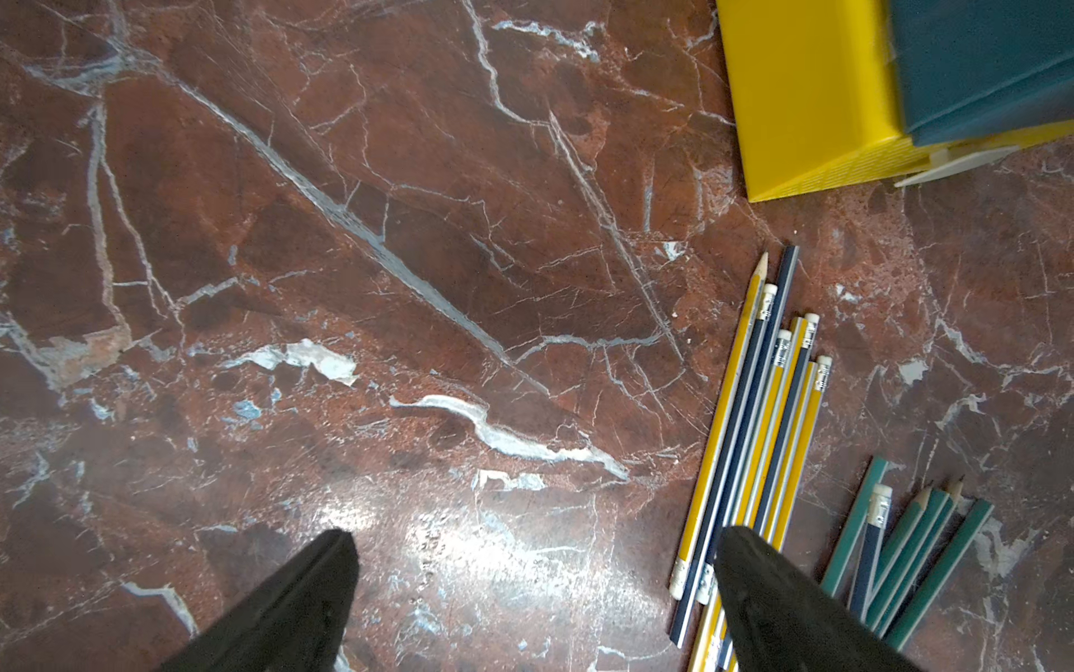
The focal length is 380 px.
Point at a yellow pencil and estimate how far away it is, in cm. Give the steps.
Position in the image: (733, 372)
Endpoints: (674, 597), (764, 253)
Apparent size = sqrt((764 - 674)**2 + (597 - 253)**2) = 356 px
True size ~ 18.2 cm
Distance = focal length * true size / apparent size = 380 * 18.2 / 356 = 19.4 cm
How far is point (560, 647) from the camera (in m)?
0.194
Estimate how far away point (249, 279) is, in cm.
16.9
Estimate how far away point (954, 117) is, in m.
0.120
